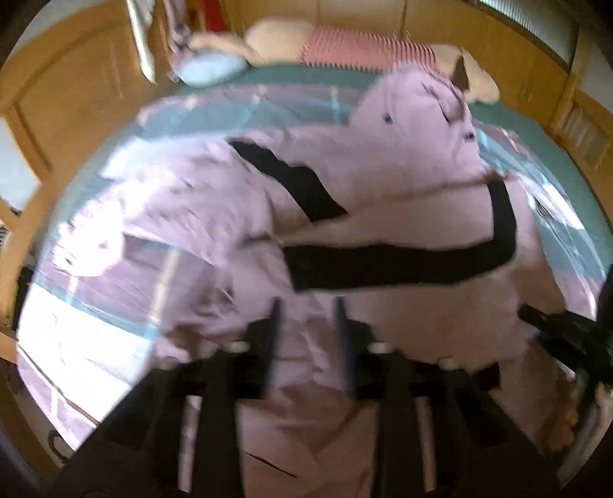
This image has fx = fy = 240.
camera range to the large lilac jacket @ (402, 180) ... 32.9 cm
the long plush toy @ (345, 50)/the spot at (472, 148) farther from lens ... the long plush toy @ (345, 50)
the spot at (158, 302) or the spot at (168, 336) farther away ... the spot at (158, 302)
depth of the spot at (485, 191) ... 27.8 cm
